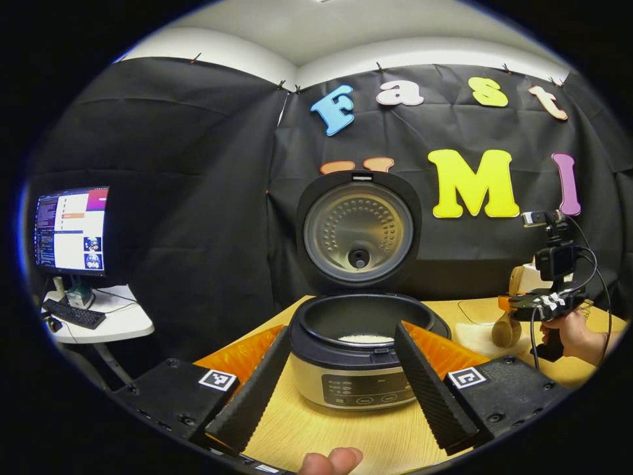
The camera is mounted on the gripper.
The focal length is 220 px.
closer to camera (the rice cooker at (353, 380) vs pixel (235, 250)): rice cooker at (353, 380)
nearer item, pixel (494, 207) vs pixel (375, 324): pixel (375, 324)
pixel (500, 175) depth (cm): 48.9
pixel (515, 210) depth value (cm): 47.0
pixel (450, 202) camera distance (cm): 61.5
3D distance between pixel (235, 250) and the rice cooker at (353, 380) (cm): 83.9
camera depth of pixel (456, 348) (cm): 8.1
